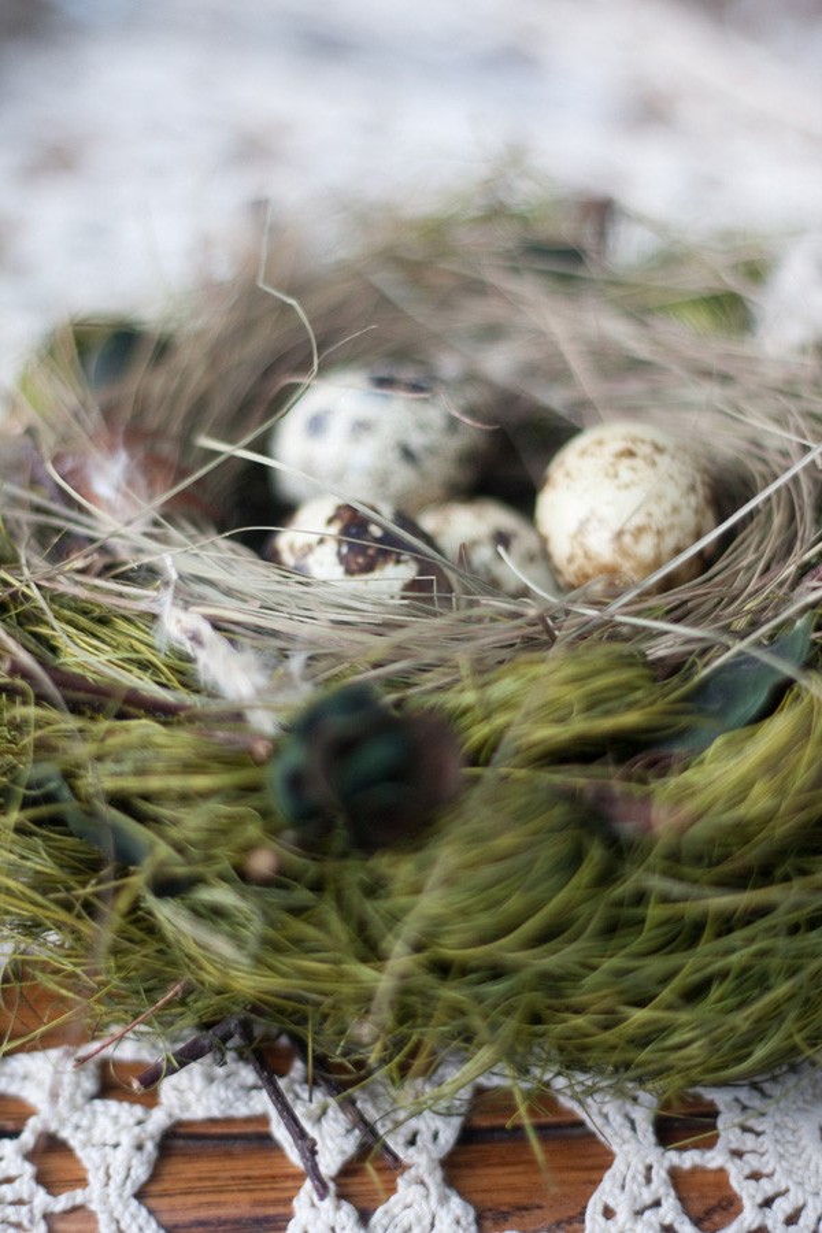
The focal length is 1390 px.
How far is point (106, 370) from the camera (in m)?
0.238
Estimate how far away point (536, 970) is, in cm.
14.7
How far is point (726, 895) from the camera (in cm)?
14.7
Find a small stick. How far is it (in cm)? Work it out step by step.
Location: (285, 1111)
Opposite edges: (240, 1019), (328, 1196)
Apparent size = sqrt((328 - 240)^2 + (1196 - 1019)^2) = 198 px
Actual size: about 2.2 cm
Distance = focal length * actual size / apparent size = 1390 * 2.2 / 198 = 15.4 cm
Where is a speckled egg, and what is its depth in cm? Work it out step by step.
Location: (376, 439)
Opposite edges: (269, 439), (488, 441)
Apparent size = sqrt((488 - 269)^2 + (441 - 439)^2) = 219 px
Actual size: about 3.4 cm
Distance = focal length * actual size / apparent size = 1390 * 3.4 / 219 = 21.6 cm
